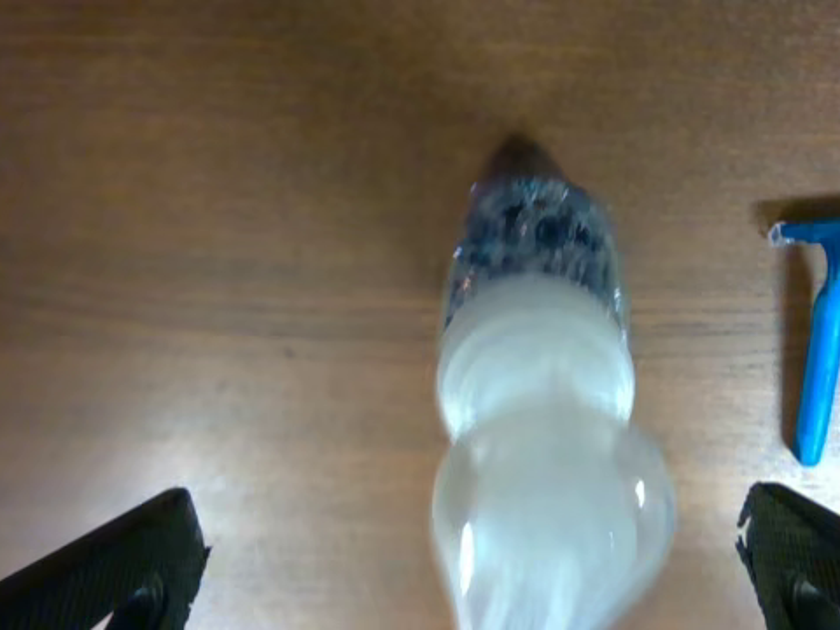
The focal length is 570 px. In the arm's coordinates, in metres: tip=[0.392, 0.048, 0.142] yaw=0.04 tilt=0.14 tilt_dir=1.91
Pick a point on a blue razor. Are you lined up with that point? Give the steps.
Blue razor: pixel (821, 333)
Where the gripper would land: (493, 281)
Offset right in the picture ≈ 0.132 m
Offset up in the picture ≈ -0.015 m
Picture right, in the arm's axes = (cos(yaw), sin(yaw)) = (cos(0.04), sin(0.04)) = (0.999, 0.040)
Picture up, in the arm's axes = (-sin(yaw), cos(yaw)) = (-0.040, 0.999)
Move = offset right × picture right + offset up × picture up = 0.132 × (0.999, 0.040) + (-0.015) × (-0.040, 0.999) = (0.132, -0.010) m
Goal = tip + move = (0.392, 0.048) + (0.132, -0.010) = (0.524, 0.038) m
Distance to move = √(0.132² + (-0.010)²) = 0.132 m
Lined up (within 0.02 m)? 0.132 ≥ 0.02, so no
